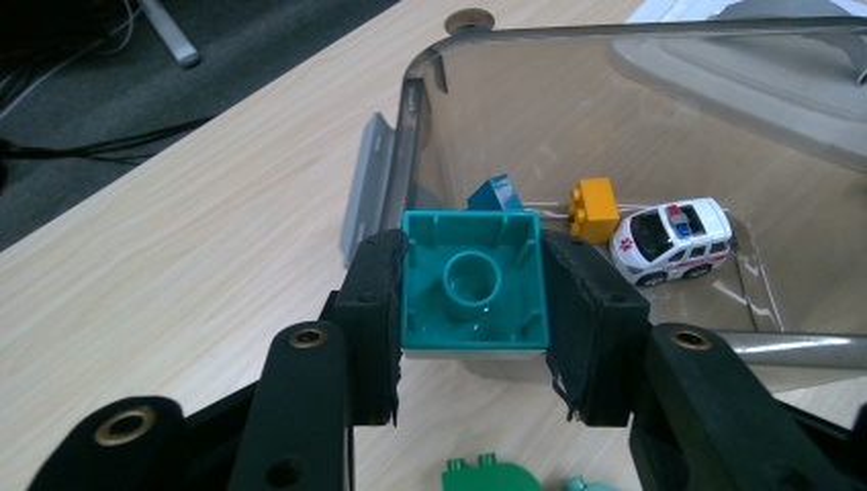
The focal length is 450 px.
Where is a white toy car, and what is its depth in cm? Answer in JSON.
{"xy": [673, 240], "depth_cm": 25.3}
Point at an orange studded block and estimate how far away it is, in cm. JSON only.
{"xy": [596, 211], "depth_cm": 27.6}
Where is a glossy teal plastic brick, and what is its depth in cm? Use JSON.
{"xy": [471, 283], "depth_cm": 11.1}
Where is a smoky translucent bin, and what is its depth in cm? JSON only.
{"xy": [718, 123], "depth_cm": 34.6}
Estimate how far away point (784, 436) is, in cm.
5.1
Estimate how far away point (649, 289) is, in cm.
28.1
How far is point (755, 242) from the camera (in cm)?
29.3
